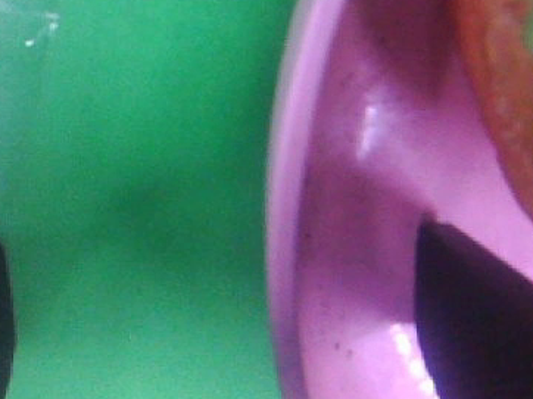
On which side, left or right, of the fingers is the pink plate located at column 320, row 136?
right

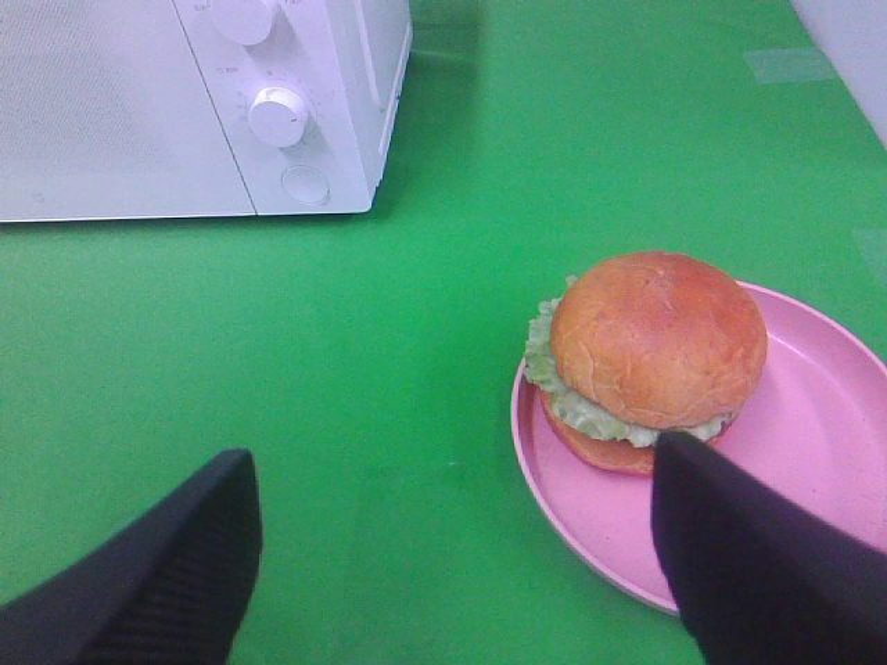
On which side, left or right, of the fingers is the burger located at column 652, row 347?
right

